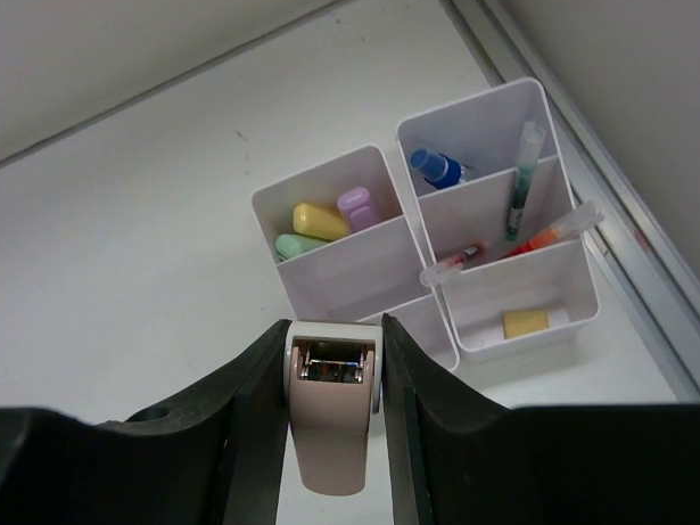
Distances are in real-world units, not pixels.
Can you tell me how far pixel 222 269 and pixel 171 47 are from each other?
0.298 meters

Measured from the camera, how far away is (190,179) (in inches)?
19.63

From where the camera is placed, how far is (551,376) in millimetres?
341

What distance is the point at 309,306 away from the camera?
34.4cm

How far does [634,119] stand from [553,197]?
5.85 inches

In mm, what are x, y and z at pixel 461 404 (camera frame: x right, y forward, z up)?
(19, 77, -24)

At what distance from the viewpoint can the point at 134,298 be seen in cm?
46.2

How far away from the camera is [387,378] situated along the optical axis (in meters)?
0.104

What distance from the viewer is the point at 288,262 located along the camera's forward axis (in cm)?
30.2

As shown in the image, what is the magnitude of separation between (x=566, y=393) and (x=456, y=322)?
0.096m

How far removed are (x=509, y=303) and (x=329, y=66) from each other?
0.328 m

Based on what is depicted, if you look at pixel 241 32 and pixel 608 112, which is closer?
pixel 608 112

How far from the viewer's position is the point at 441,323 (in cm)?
30.6

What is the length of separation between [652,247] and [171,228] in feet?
1.508

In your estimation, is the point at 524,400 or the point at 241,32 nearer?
the point at 524,400

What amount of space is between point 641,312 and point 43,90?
0.679 meters

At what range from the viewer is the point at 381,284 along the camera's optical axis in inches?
14.72

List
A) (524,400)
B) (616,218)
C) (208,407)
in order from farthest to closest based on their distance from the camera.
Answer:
(616,218), (524,400), (208,407)

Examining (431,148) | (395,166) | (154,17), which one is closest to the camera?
(431,148)

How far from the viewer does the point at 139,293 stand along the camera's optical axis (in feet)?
1.521

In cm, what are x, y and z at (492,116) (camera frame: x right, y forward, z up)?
(9.5, 30.1, 9.8)

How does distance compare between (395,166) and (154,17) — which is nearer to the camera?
(395,166)

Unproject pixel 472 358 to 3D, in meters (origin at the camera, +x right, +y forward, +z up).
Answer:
(0.088, 0.319, -0.068)
